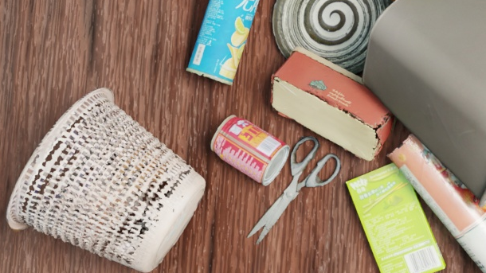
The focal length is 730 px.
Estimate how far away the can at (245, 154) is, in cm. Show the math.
Opposite edges: (216, 128), (281, 169)
True size ≈ 10.8 cm
Size in the image = √((281 − 216)² + (169 − 128)²) = 77 px
Distance = focal length × true size / size in the image = 730 × 10.8 / 77 = 102.4 cm
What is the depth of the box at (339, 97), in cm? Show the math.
Opposite edges: (275, 72), (390, 134)
True size ≈ 17.6 cm
Size in the image = √((390 − 275)² + (134 − 72)²) = 131 px
Distance = focal length × true size / size in the image = 730 × 17.6 / 131 = 98.1 cm
